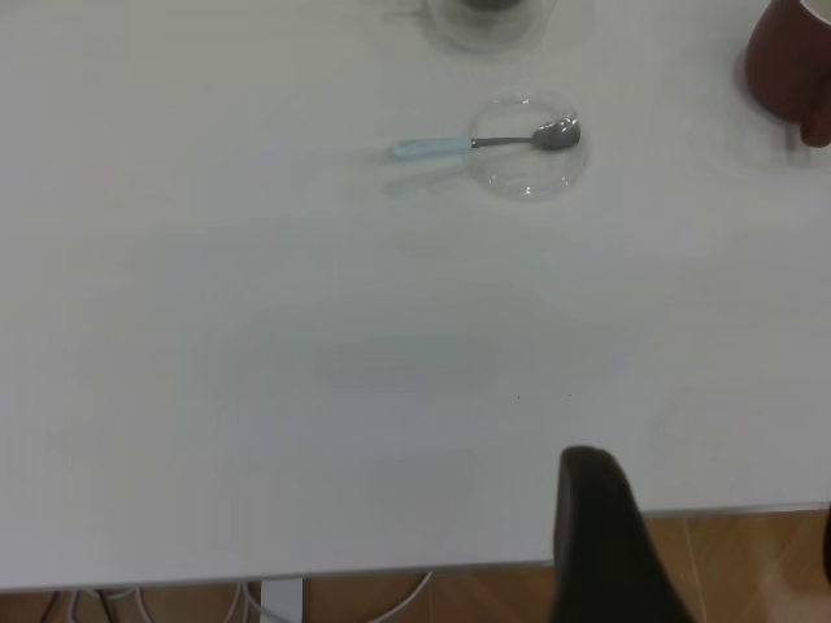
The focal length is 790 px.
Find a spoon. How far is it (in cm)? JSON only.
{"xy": [558, 135], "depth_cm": 56.1}
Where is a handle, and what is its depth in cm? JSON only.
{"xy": [425, 148], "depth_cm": 56.1}
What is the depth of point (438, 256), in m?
0.53
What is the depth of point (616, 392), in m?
0.49
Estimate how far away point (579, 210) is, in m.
0.54
